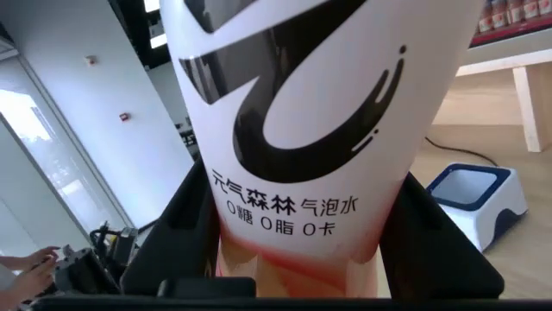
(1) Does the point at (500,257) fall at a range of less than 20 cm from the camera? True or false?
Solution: False
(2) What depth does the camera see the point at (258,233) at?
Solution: 7.8 cm
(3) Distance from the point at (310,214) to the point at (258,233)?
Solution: 1.7 cm
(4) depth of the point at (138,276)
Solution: 6.7 cm
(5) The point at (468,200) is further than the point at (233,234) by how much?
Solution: 27.9 cm
